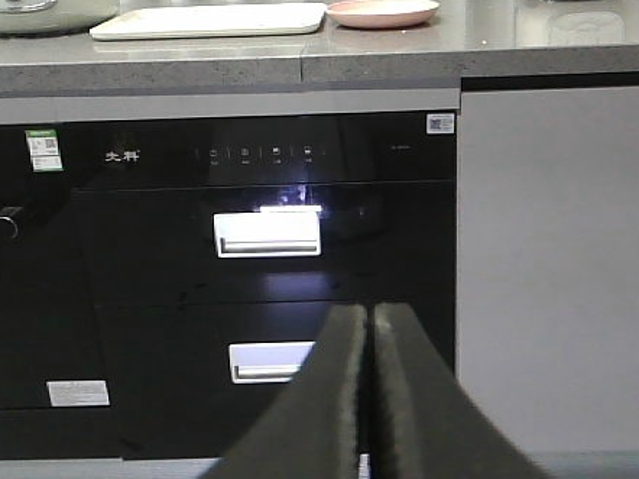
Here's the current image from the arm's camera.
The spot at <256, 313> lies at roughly 119.4 cm from the camera.
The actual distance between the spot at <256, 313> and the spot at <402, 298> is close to 23.8 cm.
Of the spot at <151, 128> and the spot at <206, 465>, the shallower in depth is the spot at <151, 128>.
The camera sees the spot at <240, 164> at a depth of 107.8 cm.
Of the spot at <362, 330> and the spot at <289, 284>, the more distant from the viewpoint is the spot at <289, 284>.
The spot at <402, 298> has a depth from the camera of 116.0 cm.
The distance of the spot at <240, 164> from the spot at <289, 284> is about 21.5 cm.
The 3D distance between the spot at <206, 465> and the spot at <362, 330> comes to 131.7 cm.
